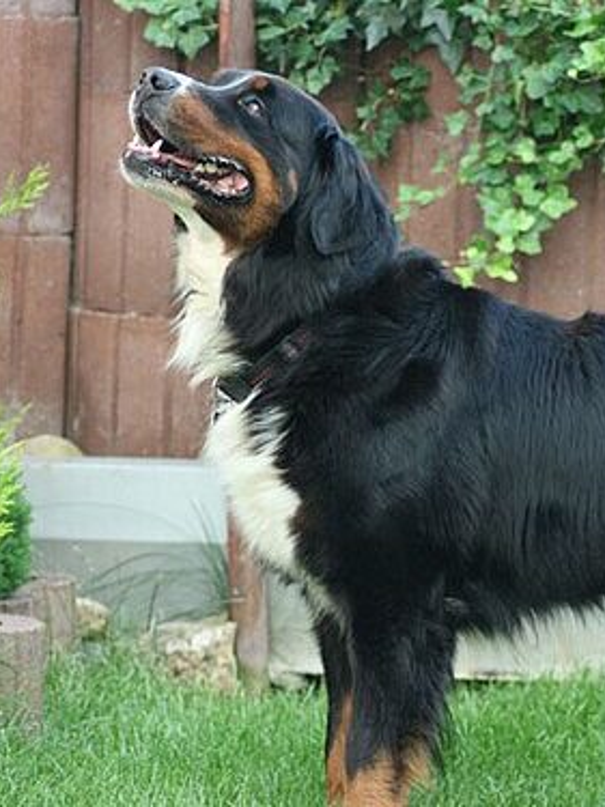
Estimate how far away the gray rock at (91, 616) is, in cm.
662.1
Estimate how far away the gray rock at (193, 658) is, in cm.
656.6
